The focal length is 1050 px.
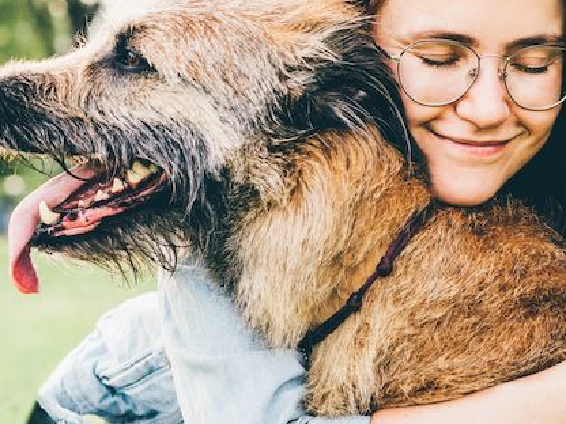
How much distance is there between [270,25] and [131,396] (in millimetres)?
1010

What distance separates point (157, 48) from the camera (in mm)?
2512

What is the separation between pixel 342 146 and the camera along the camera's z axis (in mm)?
2323

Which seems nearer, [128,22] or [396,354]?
[396,354]

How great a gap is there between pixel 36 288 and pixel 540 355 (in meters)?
1.15

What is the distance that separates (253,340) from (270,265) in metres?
0.17

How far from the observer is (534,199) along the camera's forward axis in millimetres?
2528

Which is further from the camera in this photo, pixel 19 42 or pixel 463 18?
pixel 19 42

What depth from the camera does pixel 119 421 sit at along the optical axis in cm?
273

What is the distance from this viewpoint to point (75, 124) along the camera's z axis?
2.57m

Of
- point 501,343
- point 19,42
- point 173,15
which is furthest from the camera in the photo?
point 19,42

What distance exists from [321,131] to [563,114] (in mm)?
634

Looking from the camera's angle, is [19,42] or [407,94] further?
[19,42]

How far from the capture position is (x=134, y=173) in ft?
8.55

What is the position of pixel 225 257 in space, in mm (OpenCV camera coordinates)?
(-132, 104, 2399)

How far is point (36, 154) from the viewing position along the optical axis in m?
2.60

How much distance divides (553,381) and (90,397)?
1.21 meters

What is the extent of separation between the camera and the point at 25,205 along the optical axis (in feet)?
8.10

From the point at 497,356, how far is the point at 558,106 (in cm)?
62

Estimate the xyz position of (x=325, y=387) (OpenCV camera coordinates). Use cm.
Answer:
(9, 36, 218)

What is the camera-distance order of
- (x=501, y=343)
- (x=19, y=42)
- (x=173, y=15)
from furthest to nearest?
(x=19, y=42)
(x=173, y=15)
(x=501, y=343)

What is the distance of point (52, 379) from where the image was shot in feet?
9.00

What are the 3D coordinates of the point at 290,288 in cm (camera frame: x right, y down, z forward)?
(2, 16, 223)
